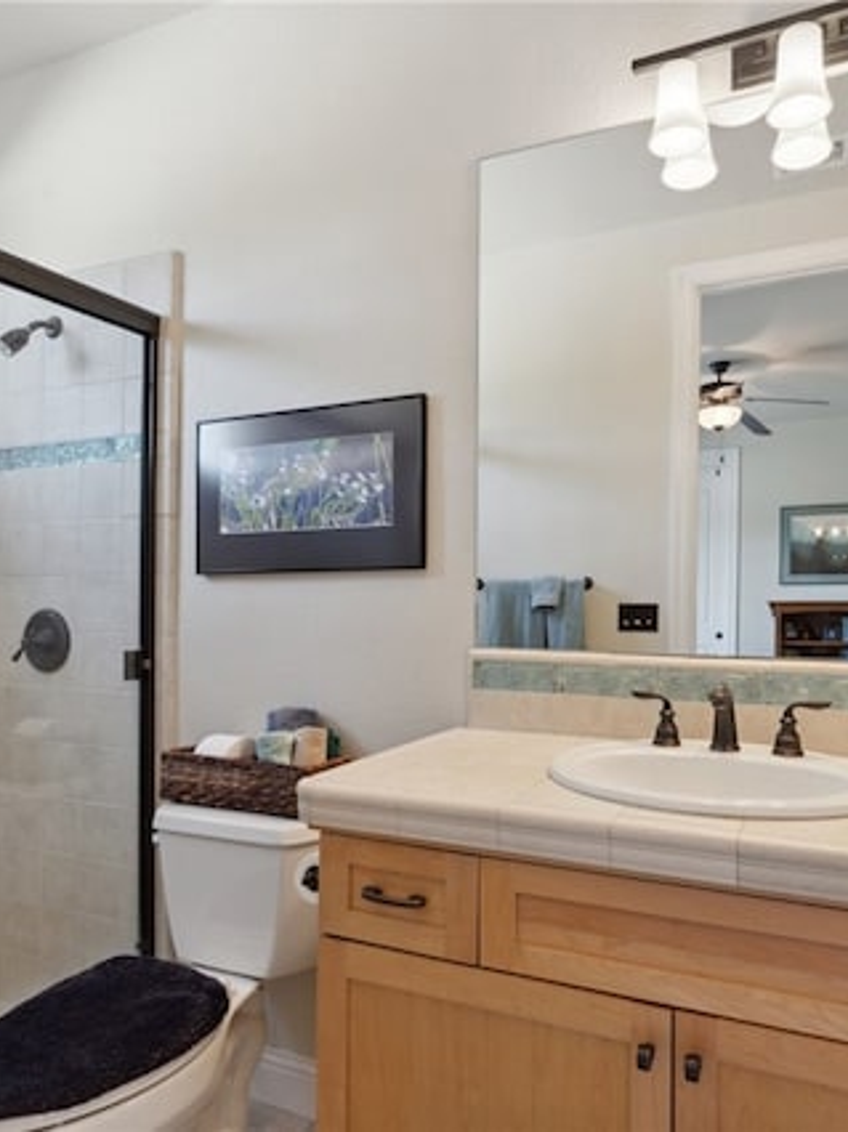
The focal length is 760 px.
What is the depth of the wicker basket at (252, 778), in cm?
158.7
